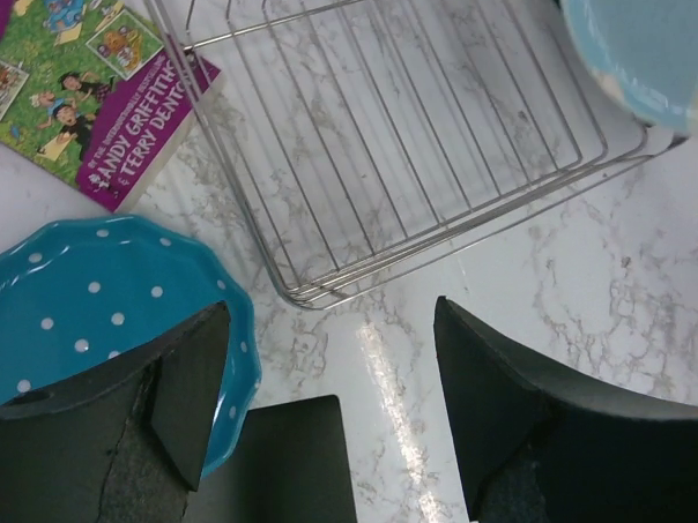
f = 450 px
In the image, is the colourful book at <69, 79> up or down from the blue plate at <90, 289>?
up
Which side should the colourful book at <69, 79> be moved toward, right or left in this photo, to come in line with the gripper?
right
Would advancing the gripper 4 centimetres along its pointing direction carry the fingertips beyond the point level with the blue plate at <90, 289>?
no
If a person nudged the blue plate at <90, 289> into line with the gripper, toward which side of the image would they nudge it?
right
